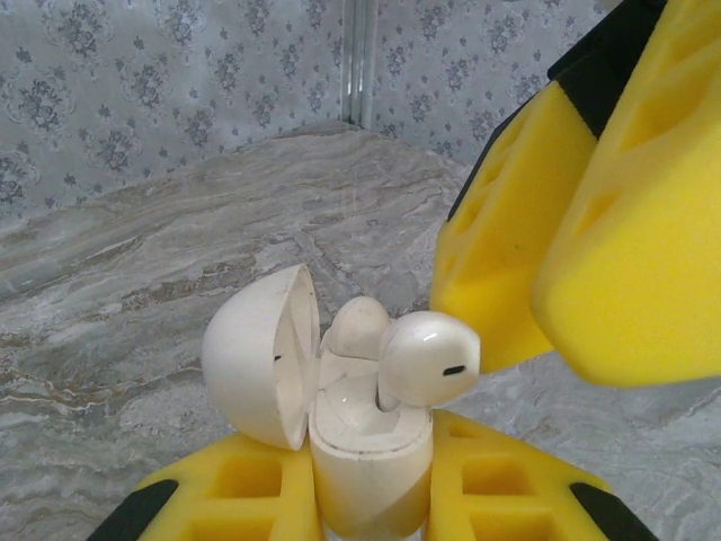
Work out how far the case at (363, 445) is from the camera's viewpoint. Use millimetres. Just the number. 64
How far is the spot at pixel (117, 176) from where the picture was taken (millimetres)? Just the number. 538
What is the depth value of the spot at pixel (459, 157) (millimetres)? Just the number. 746
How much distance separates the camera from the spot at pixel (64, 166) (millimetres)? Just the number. 488
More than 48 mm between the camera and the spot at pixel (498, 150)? Yes.
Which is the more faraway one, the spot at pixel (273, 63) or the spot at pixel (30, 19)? spot at pixel (273, 63)
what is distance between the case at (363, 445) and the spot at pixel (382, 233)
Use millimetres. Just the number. 419
